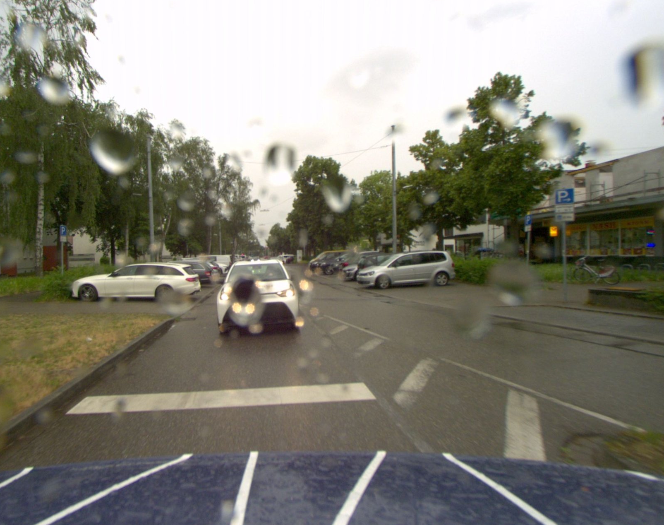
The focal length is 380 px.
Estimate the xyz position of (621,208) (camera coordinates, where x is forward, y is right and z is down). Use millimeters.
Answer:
(23983, 15029, -2876)

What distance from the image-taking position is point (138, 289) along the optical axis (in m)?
12.9

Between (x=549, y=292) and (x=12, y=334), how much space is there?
680 inches

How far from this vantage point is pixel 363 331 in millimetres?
8394

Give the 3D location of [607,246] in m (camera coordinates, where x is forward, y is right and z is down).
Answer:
(26.81, 16.10, -0.96)

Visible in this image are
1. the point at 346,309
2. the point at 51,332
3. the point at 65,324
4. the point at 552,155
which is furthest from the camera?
the point at 552,155

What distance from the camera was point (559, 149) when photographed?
72.4 feet

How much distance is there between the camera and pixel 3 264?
23929 millimetres

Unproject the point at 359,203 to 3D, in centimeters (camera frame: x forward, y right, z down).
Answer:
(4792, 285, -717)

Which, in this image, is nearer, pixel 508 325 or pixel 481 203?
pixel 508 325

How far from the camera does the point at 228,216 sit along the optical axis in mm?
48297

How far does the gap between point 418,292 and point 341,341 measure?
9894mm

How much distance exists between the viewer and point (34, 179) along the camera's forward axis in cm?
1572

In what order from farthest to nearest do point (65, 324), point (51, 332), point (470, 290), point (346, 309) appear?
point (470, 290), point (346, 309), point (65, 324), point (51, 332)

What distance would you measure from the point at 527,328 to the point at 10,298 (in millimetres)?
17796

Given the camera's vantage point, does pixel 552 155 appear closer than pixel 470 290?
No

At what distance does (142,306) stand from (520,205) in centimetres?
1963

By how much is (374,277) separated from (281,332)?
999 cm

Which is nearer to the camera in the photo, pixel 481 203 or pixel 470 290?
pixel 470 290

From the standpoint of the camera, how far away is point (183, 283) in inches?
522

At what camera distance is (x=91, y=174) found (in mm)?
16471

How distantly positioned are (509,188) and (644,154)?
737 cm

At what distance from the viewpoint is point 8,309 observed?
10.6 meters
